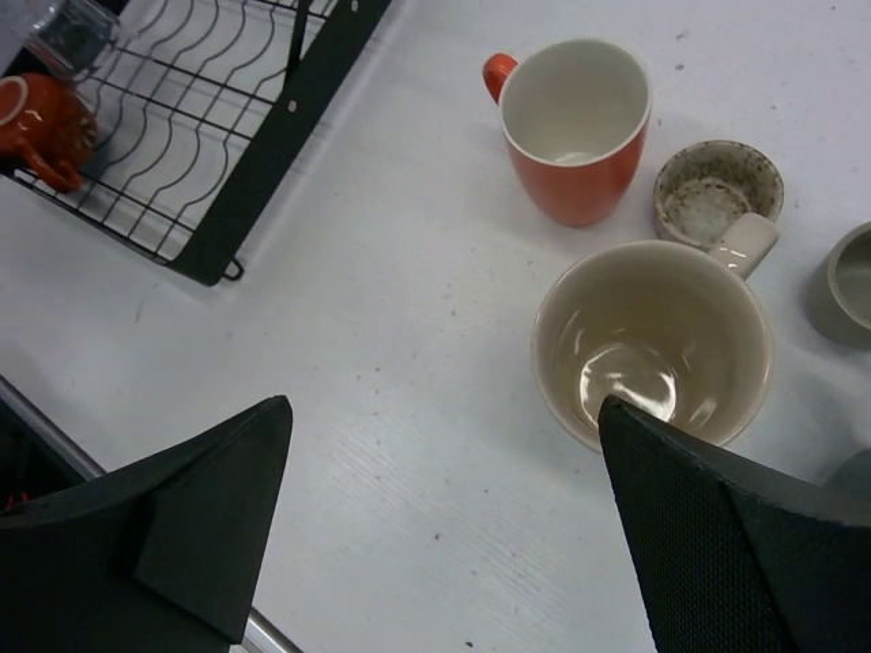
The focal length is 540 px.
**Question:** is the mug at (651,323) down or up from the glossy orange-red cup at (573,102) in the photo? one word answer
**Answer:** Down.

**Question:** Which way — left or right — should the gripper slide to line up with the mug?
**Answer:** Right.

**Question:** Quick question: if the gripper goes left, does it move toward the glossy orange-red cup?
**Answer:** No.

